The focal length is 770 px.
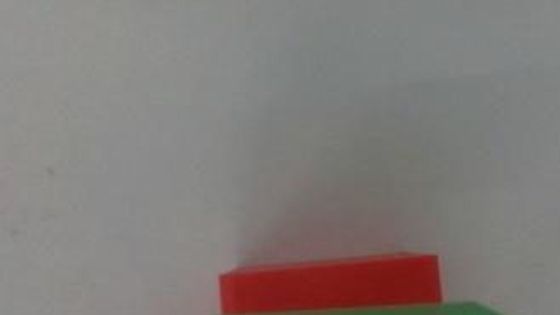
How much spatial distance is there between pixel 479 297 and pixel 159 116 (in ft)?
0.339

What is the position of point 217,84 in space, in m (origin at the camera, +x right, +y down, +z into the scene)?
(-0.018, -0.021, 0.222)

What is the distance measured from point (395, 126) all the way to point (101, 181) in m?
0.084

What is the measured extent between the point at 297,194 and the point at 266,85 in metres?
0.032

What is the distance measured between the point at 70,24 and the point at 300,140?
0.237ft

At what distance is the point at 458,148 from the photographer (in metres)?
0.217

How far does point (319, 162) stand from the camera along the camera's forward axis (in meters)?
0.218

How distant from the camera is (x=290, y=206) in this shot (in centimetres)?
21.6

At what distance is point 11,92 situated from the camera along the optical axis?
224 millimetres

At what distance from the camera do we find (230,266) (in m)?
0.215

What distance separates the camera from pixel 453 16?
0.731 feet

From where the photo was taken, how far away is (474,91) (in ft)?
0.720

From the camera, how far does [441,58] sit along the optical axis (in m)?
0.221

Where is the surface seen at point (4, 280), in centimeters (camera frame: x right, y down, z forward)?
(-7.5, 3.4, 21.7)

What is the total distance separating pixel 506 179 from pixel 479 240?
1.9 cm

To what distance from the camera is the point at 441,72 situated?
0.724 feet

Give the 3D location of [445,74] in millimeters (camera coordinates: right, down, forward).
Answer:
(48, -24, 220)

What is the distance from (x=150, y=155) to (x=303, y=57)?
0.051 meters
